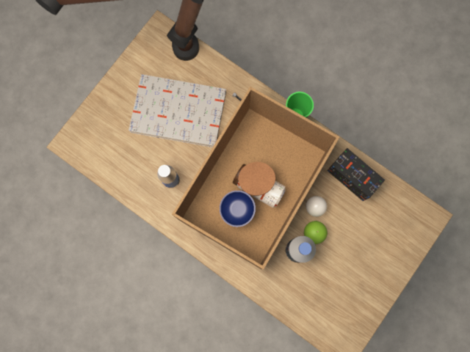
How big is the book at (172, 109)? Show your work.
True size ≈ 24.5 cm
Edge pixels: (135, 103), (220, 118)
Size in the image = √((220 - 135)² + (118 - 103)²) = 86 px
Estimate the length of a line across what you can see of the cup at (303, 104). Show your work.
True size ≈ 7.0 cm
Edge pixels: (289, 96), (312, 109)
Size in the image = √((312 - 289)² + (109 - 96)²) = 26 px
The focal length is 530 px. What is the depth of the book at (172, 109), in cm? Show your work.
Distance from the camera = focal length · true size / size in the image = 530 · 24.5 / 86 = 151.0 cm
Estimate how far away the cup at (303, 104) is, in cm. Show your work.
Distance from the camera = focal length · true size / size in the image = 530 · 7.0 / 26 = 142.7 cm
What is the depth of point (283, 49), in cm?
235.0
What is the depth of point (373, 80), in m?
2.326
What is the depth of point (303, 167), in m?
1.484
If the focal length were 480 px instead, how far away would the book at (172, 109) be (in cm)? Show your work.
Distance from the camera = focal length · true size / size in the image = 480 · 24.5 / 86 = 136.7 cm
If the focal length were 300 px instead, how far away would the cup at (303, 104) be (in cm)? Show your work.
Distance from the camera = focal length · true size / size in the image = 300 · 7.0 / 26 = 80.8 cm
